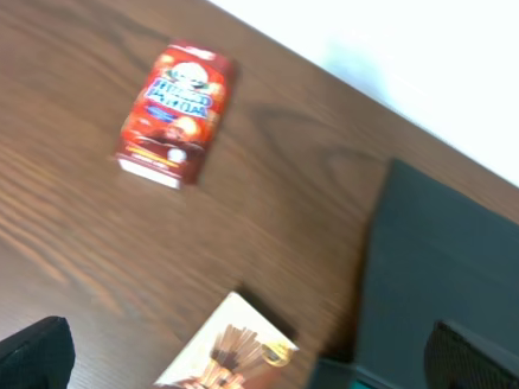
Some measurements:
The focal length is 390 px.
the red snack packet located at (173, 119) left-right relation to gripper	Left.
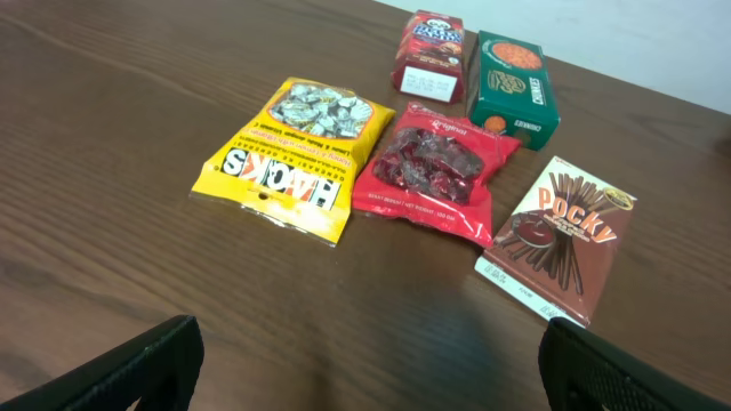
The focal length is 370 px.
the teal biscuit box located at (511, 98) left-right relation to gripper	Right.
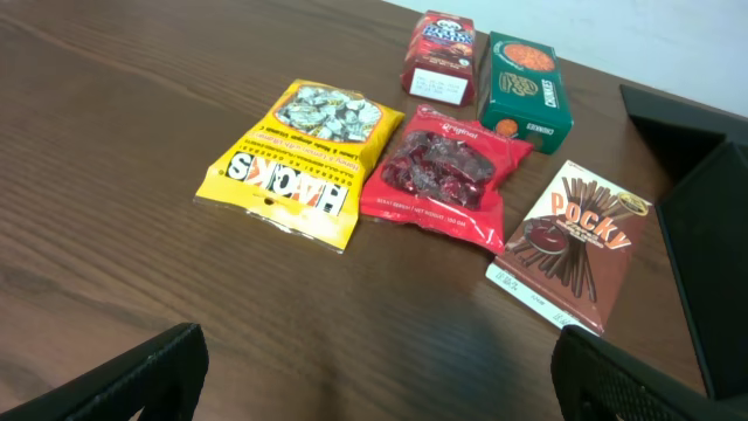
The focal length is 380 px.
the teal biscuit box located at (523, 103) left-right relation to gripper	Right.
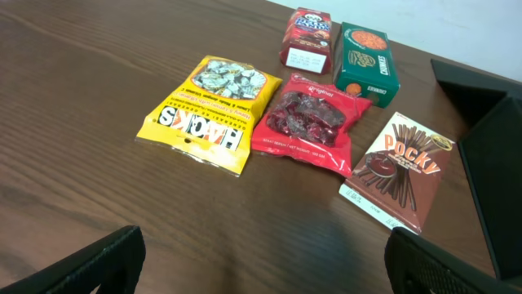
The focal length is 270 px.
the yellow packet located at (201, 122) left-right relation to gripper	Left.
